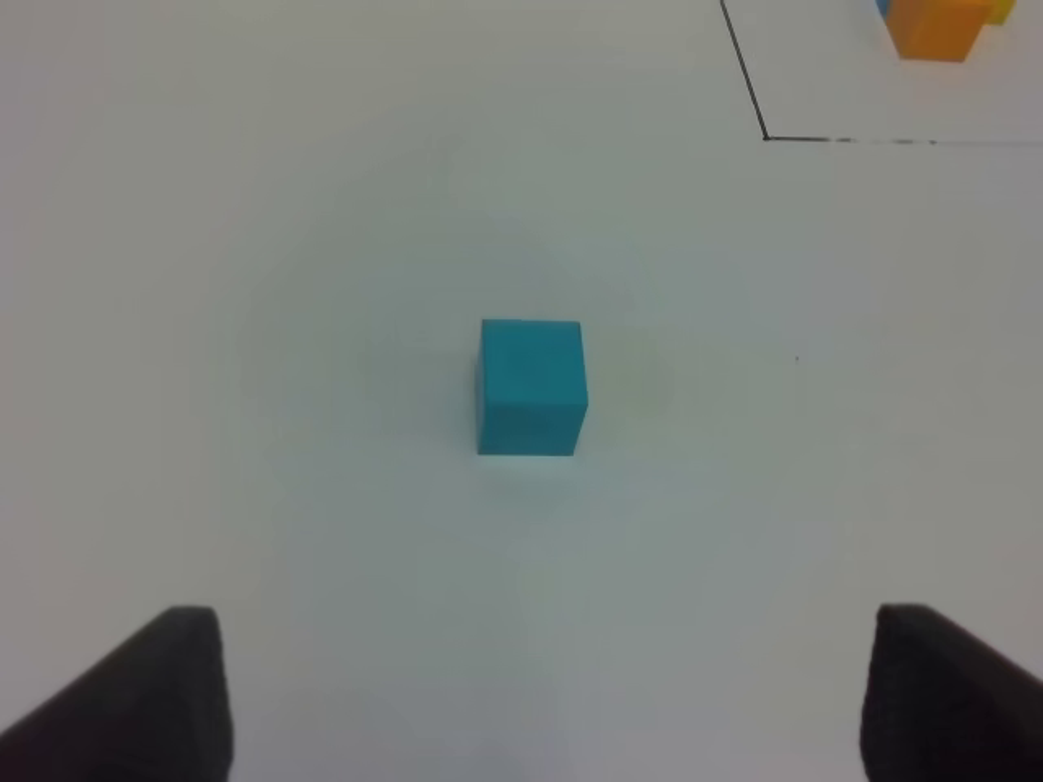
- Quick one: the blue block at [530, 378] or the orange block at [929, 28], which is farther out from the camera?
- The orange block, it's more distant.
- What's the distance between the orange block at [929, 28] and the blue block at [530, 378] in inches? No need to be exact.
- 14 inches
